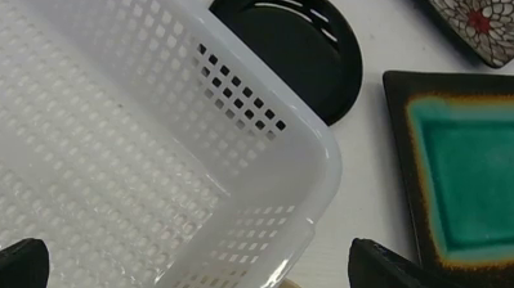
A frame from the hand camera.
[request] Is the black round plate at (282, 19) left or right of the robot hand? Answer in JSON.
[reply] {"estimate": "right"}
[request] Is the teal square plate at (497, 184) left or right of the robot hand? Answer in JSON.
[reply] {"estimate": "right"}
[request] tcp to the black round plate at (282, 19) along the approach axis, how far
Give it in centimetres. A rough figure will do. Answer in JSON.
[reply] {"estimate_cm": 32}
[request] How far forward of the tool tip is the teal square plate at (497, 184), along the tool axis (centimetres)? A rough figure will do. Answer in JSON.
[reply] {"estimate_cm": 22}
